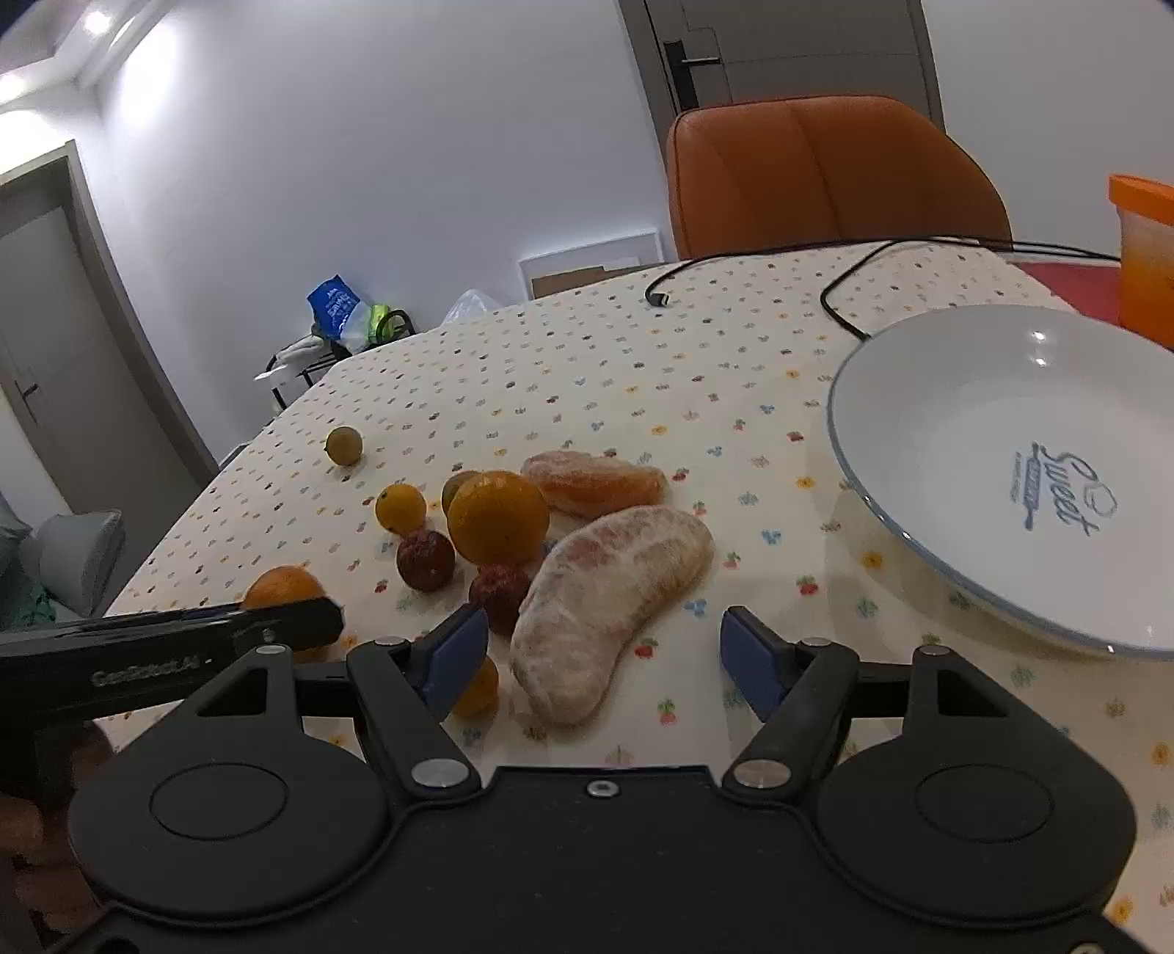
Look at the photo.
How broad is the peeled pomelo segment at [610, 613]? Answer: 4.0cm
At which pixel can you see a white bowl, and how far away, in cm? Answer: [954, 382], 20.8cm
